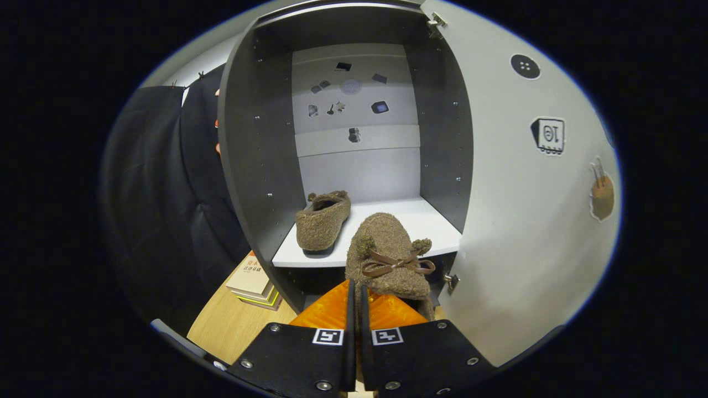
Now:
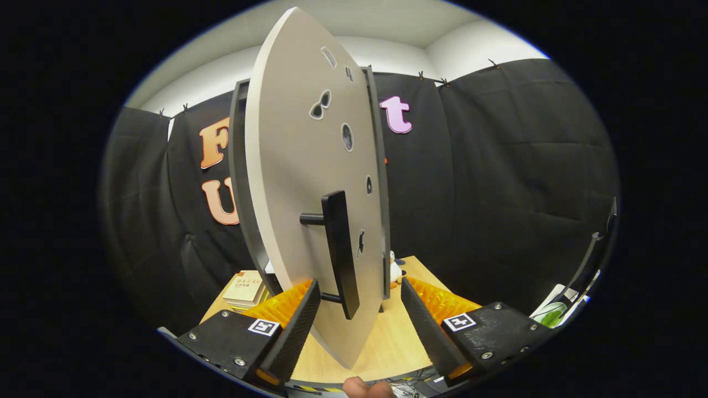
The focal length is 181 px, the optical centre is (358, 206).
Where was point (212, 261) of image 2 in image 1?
[227, 234]
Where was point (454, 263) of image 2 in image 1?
hidden
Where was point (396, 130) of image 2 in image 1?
hidden
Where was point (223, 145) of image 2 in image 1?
hidden
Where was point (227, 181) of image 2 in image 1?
hidden
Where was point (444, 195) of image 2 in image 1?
hidden
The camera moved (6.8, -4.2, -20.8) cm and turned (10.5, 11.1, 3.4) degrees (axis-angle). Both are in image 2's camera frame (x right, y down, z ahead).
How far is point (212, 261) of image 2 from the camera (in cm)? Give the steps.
Same point in image 1: (227, 234)
Lens distortion: too large to triangulate
Estimated depth ~ 79.8 cm
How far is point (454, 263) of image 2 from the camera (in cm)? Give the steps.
Same point in image 1: hidden, so can't triangulate
Estimated depth ~ 108.3 cm
